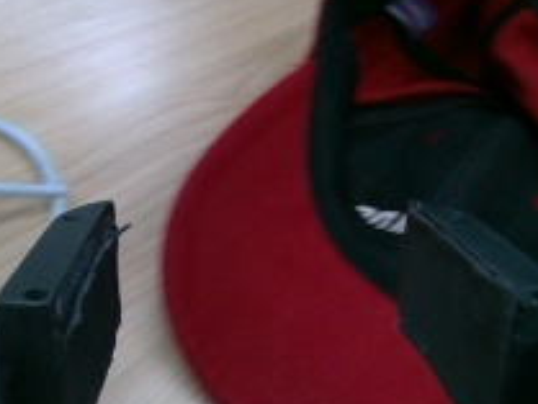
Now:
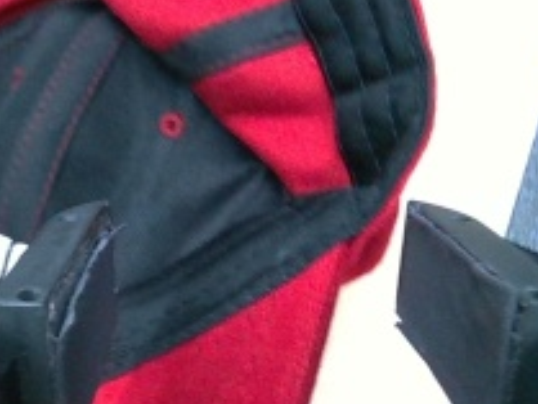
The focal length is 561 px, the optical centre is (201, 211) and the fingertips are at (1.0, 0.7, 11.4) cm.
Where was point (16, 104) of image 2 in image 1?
[431, 154]
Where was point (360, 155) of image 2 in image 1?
out of view
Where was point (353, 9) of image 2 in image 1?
out of view
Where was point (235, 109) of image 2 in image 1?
out of view
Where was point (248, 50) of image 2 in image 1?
out of view
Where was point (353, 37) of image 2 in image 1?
out of view
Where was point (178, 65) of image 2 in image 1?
out of view
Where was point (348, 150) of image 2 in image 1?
out of view
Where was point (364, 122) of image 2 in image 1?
out of view
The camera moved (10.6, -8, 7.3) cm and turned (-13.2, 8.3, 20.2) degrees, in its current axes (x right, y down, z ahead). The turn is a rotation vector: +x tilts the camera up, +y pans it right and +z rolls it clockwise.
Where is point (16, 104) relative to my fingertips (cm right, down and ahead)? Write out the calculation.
In image 1: (431, 154)
Lens distortion: small
With the camera's turn undone = (431, 154) rotated by (13.2, -8.3, -20.2) degrees = (297, -39)
Disparity in x = 297 - 16 = 281 px
Pixels from centre = 297 - 201 = 96 px
Depth = (focal length × move right - pixels from centre × move ahead) / disparity = (561 × 10.6 - 96 × 7.3) / 281 = (5946.6 - 700.8) / 281 = 5245.8 / 281 = 18.7 cm
Right of the camera = (x - centre x) × depth / focal length = (16 - 201) × 18.7 / 561 = -6.2 cm
Down from the camera = (y - centre y) × depth / focal length = (104 - 211) × 18.7 / 561 = -3.6 cm
Offset = (right, down, depth) - fingertips = (-6.2, -3.6, 18.7) - (1.0, 0.7, 11.4) = (-7.2, -4.3, 7.3) cm
Would the fingertips close on that exact spot? no
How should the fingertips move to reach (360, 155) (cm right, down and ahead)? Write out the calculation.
In image 1: out of view, so can't triangulate
Estimated depth ≈ 16.4 cm
Right of the camera = (x - centre x) × depth / focal length = (360 - 201) × 16.4 / 561 = 4.6 cm
Down from the camera = (y - centre y) × depth / focal length = (155 - 211) × 16.4 / 561 = -1.6 cm
Offset = (right, down, depth) - fingertips = (4.6, -1.6, 16.4) - (1.0, 0.7, 11.4) = (3.6, -2.3, 5.0) cm
Would the fingertips close on that exact spot? no
